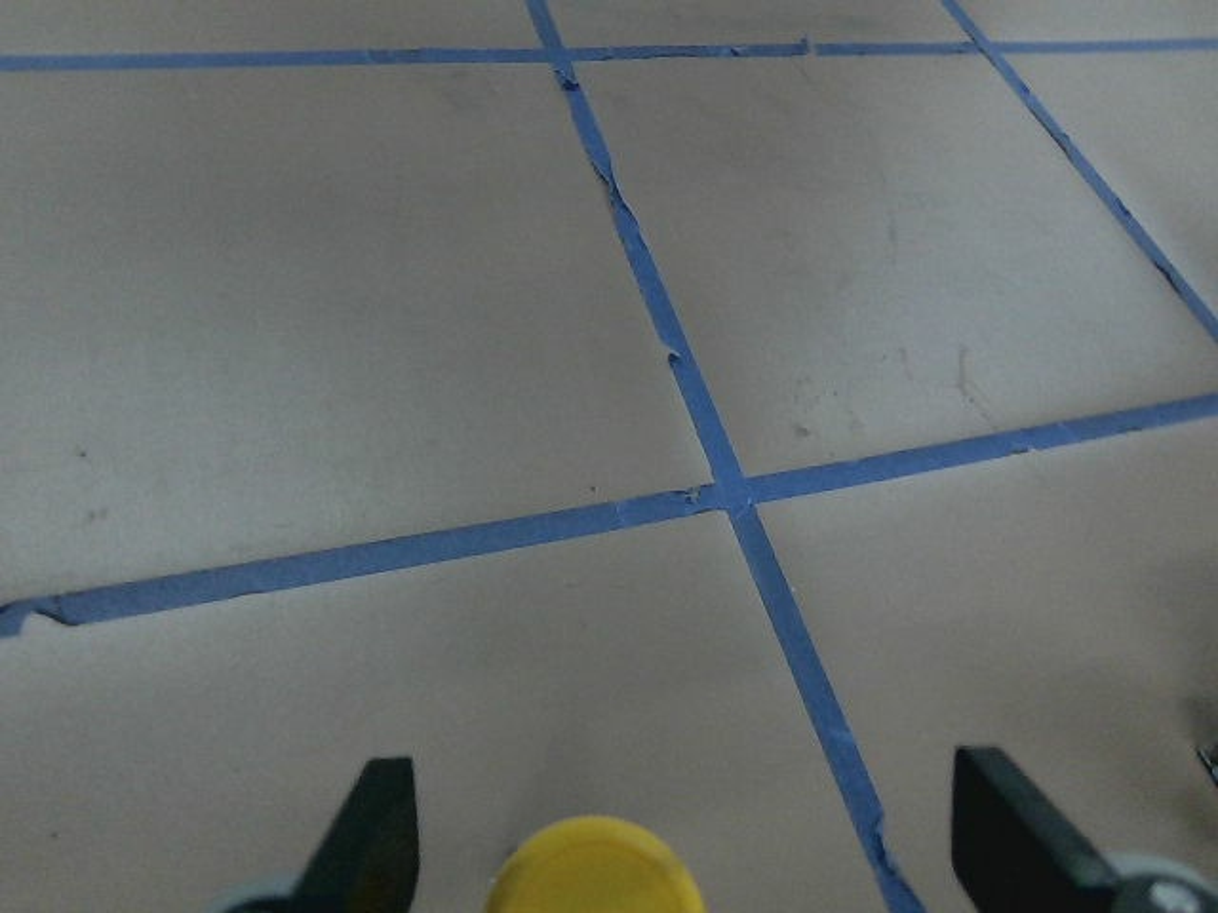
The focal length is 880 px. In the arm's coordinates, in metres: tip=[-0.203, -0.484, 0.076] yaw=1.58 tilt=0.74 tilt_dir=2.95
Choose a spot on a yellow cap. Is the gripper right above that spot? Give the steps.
Yellow cap: at (585, 864)
Spot straight below the gripper: (625, 849)
Offset right in the picture ≈ -0.009 m
Offset up in the picture ≈ -0.003 m
Picture right, in the arm's axes = (cos(yaw), sin(yaw)) = (cos(1.58), sin(1.58)) = (-0.009, 1.000)
Picture up, in the arm's axes = (-sin(yaw), cos(yaw)) = (-1.000, -0.009)
Move = offset right × picture right + offset up × picture up = -0.009 × (-0.009, 1.000) + (-0.003) × (-1.000, -0.009) = (0.003, -0.009) m
Goal = tip + move = (-0.203, -0.484) + (0.003, -0.009) = (-0.200, -0.493) m
Distance to move = √(0.003² + (-0.009)²) = 0.009 m
Lined up (within 0.02 m)? 0.009 < 0.02, so yes
